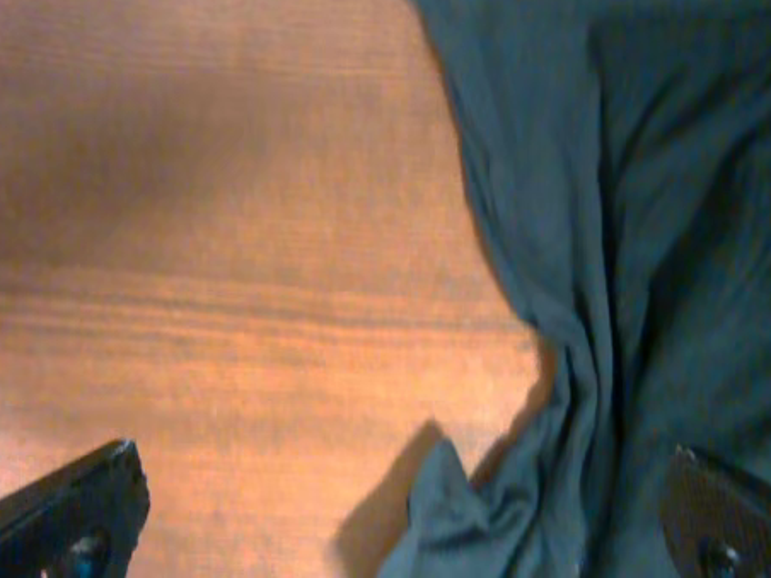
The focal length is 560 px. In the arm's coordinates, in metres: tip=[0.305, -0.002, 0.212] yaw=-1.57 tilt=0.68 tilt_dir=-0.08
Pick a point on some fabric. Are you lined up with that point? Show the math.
Fabric: pixel (715, 220)
Where the gripper would land, going straight down: (377, 430)
Offset right in the picture ~ 0.201 m
Offset up in the picture ~ 0.124 m
Picture right, in the arm's axes = (cos(yaw), sin(yaw)) = (cos(-1.57), sin(-1.57)) = (0.001, -1.000)
Picture up, in the arm's axes = (-sin(yaw), cos(yaw)) = (1.000, 0.001)
Move = offset right * picture right + offset up * picture up = 0.201 * (0.001, -1.000) + 0.124 * (1.000, 0.001) = (0.124, -0.201) m
Goal = tip + move = (0.305, -0.002) + (0.124, -0.201) = (0.429, -0.203) m
Distance to move = sqrt(0.124**2 + (-0.201)**2) = 0.236 m
Lined up (within 0.02 m)? 0.236 >= 0.02, so no
